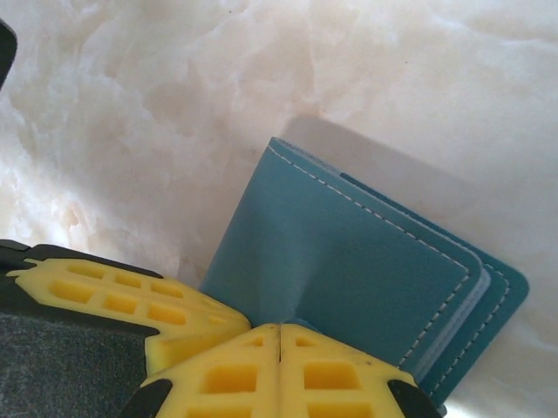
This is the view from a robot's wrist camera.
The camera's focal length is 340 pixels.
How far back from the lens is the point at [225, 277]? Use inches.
4.6 in
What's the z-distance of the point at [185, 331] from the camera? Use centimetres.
8.4 cm
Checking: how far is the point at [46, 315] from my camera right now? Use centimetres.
6.8 cm
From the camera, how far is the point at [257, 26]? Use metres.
0.125 m
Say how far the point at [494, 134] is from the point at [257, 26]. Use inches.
3.4 in
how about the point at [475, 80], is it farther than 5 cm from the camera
yes
